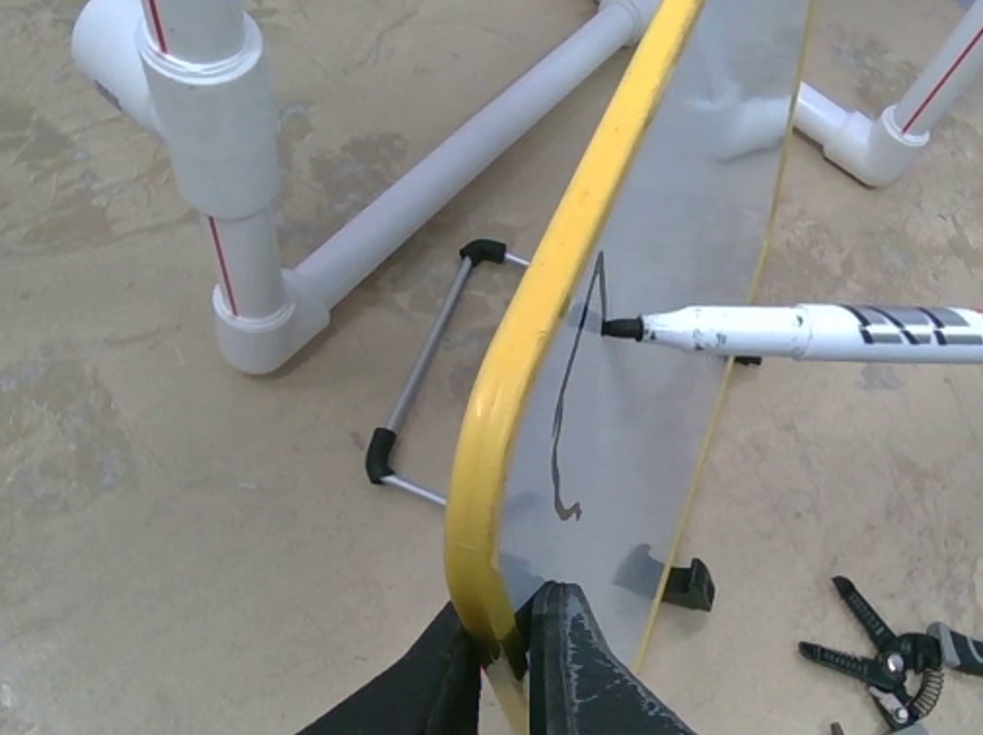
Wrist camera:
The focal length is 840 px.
If you trim the photo inward from its right edge, which gets cut off first, the white marker near (857, 333) or the single hooked black stroke near (557, 430)?
=> the white marker
Which side of the single hooked black stroke near (557, 430) is the white marker near (857, 333) not on, left or right?
=> left
